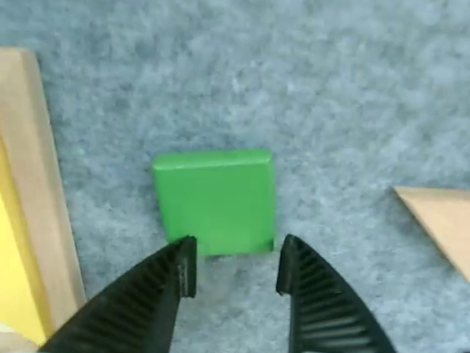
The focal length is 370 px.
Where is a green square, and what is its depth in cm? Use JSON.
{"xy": [213, 199], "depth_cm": 11.4}
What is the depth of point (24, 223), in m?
0.120
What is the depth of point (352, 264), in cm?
13.4
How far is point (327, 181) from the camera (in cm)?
11.9
